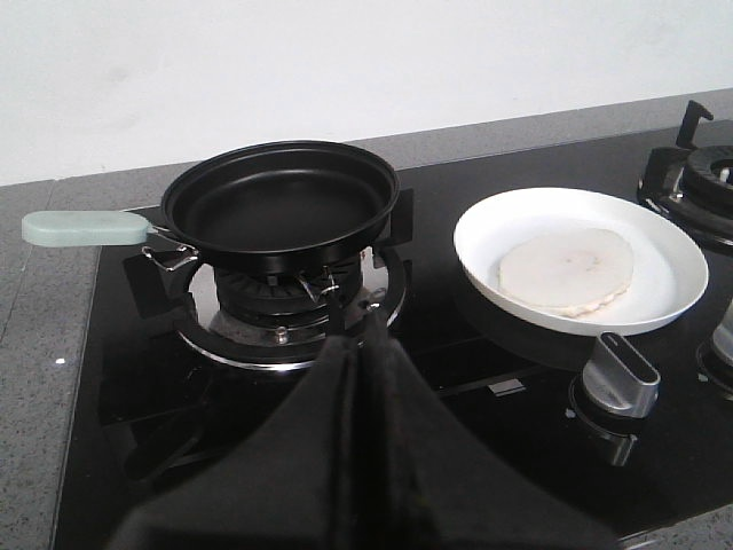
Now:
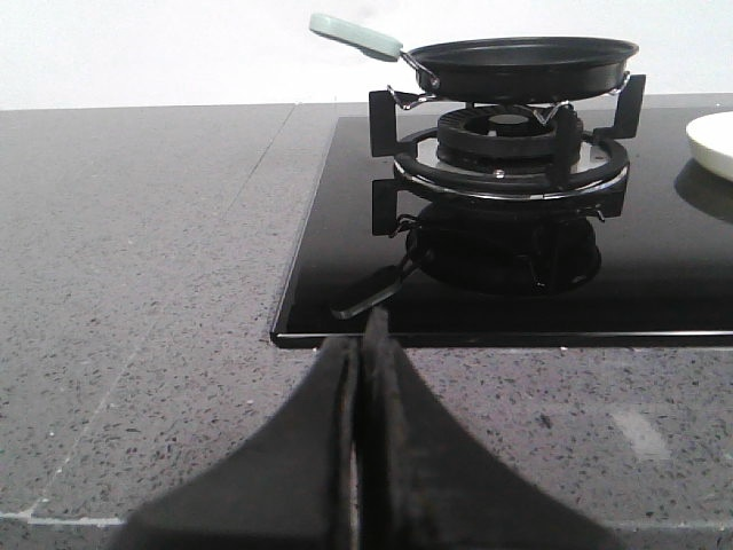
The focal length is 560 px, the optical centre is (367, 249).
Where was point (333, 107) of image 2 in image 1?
[103, 181]
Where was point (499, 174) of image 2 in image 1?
[282, 335]
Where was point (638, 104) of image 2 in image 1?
[410, 213]
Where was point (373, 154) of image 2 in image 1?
[143, 316]
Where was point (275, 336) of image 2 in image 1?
out of view
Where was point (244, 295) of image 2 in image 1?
out of view
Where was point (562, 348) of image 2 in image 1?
out of view
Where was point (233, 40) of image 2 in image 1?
out of view
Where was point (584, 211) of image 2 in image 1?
hidden
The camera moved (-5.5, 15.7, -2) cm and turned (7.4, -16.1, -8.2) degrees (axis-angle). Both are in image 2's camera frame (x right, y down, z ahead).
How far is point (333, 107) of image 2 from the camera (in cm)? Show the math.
Match in image 1: (103, 181)
Lens distortion: small
Corrected for the turn = (103, 181) rotated by (-7.4, 16.1, 8.2) degrees = (284, 234)
Shift in y = 234 - 107 = 127 px
Pixels from centre = 234 - 249 = -15 px
Depth = (focal length * move down - pixels from centre * move ahead) / shift = (560 * 15.7 - (-15) * (-2)) / 127 = (8792 - 30) / 127 = 8762 / 127 = 69.0 cm
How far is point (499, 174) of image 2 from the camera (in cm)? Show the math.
Match in image 1: (282, 335)
Lens distortion: small
Corrected for the turn = (282, 335) rotated by (-7.4, 16.1, 8.2) degrees = (423, 408)
Shift in y = 408 - 174 = 234 px
Pixels from centre = 408 - 249 = 159 px
Depth = (focal length * move down - pixels from centre * move ahead) / shift = (560 * 15.7 - 159 * (-2)) / 234 = (8792 - (-318)) / 234 = 9110 / 234 = 38.9 cm
